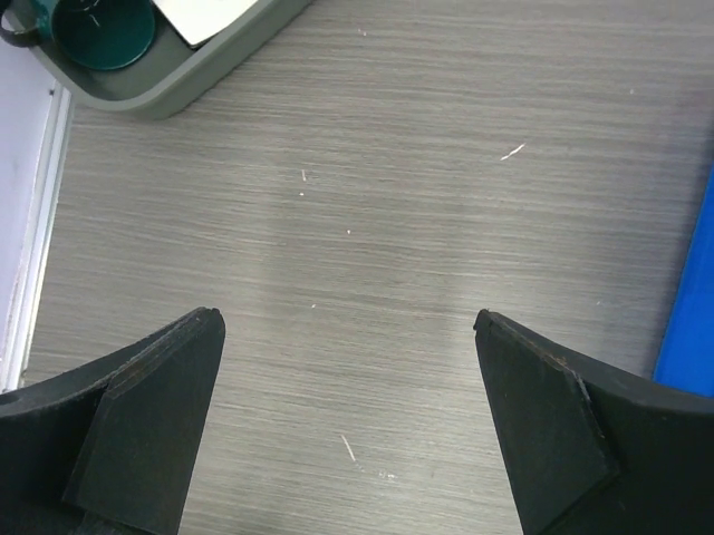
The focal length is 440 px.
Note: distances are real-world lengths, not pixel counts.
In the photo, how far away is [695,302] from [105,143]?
538 millimetres

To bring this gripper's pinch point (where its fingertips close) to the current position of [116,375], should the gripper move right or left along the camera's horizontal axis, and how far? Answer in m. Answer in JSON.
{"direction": "left", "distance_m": 0.046}

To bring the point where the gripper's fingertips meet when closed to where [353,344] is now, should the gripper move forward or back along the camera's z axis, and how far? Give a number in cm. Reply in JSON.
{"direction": "forward", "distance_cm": 23.3}

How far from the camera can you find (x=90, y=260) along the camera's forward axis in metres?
0.417

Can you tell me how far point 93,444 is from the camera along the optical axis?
0.076 metres

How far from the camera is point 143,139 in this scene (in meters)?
0.422

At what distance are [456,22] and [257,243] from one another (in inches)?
10.73

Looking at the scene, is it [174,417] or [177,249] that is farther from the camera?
[177,249]

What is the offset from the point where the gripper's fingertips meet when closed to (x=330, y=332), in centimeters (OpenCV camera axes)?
(-2.1, 3.7, 23.6)

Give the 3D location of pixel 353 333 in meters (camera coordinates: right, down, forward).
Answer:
(-0.004, 0.056, 0.383)

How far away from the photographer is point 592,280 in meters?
0.364

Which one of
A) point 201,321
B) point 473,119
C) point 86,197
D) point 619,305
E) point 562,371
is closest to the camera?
point 562,371

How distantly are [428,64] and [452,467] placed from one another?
35.5 centimetres

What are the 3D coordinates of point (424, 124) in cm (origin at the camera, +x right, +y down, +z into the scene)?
(6.0, -13.1, 39.2)

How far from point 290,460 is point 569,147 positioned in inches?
14.32

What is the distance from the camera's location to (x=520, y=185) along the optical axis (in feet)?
1.240

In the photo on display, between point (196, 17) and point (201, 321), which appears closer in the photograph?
point (201, 321)

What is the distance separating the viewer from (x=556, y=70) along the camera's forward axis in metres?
0.384

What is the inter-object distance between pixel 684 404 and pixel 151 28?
499 millimetres

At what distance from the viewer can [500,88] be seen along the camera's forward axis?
388mm

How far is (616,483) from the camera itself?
0.236 ft

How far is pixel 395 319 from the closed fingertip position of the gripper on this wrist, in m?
0.235

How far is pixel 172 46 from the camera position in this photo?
1.383 feet

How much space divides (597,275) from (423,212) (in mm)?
155

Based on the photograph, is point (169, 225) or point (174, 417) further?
point (169, 225)

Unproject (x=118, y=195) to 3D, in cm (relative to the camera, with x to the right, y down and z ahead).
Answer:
(-23.1, -7.2, 42.0)

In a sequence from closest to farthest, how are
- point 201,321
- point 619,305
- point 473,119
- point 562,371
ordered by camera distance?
1. point 562,371
2. point 201,321
3. point 619,305
4. point 473,119
